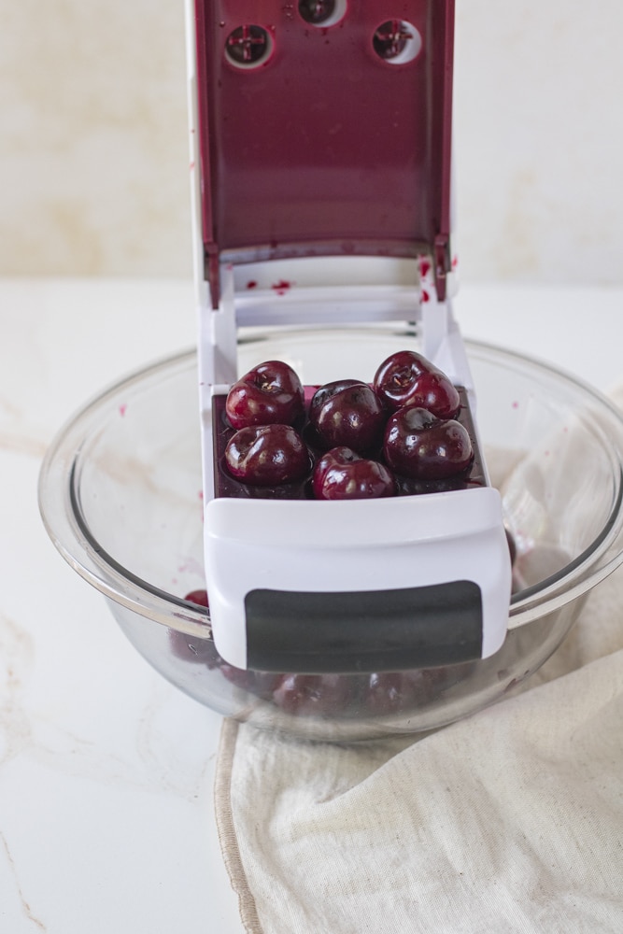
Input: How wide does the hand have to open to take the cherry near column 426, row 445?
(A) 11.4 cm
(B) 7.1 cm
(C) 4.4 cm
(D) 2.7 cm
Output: (D) 2.7 cm
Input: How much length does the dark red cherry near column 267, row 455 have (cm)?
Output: 2.6 cm
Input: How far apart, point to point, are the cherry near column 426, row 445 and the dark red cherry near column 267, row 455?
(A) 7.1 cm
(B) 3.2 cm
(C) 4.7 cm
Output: (C) 4.7 cm
